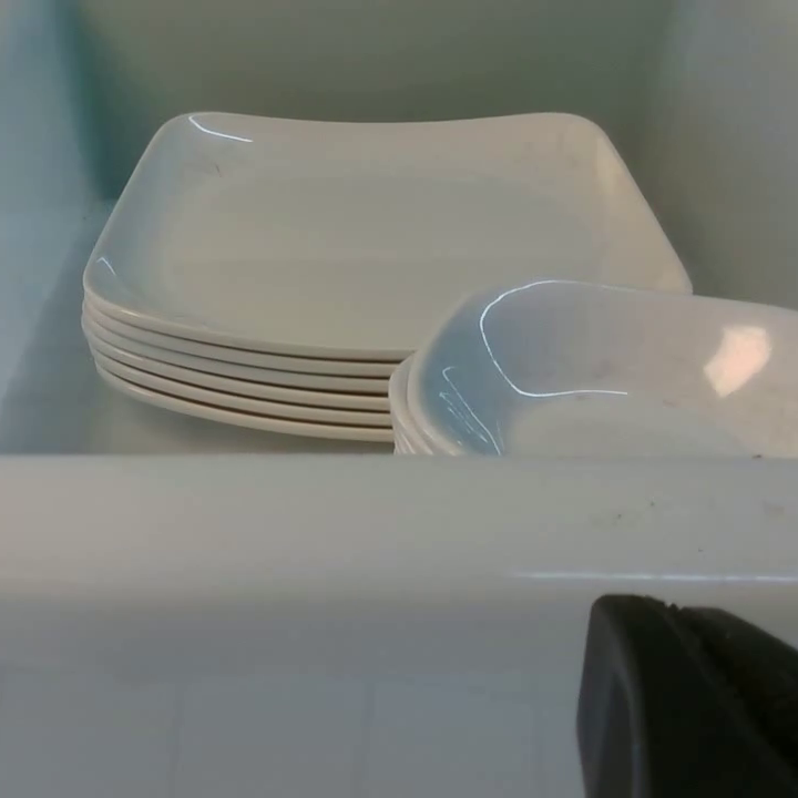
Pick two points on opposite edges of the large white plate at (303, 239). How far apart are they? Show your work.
Actual size ≈ 23.9 cm
Edges: (102, 235), (665, 237)
Size in the image = √((665 − 102)² + (237 − 235)²) = 563 px
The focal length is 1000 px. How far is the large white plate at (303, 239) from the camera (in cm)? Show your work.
Depth = focal length × actual size ÷ size in the image = 1000 × 23.9 ÷ 563 = 42.5 cm
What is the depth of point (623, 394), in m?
0.310
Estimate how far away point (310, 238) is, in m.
0.469
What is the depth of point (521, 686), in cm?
13.6
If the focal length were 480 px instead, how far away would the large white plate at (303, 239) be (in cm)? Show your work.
Depth = focal length × actual size ÷ size in the image = 480 × 23.9 ÷ 563 = 20.4 cm
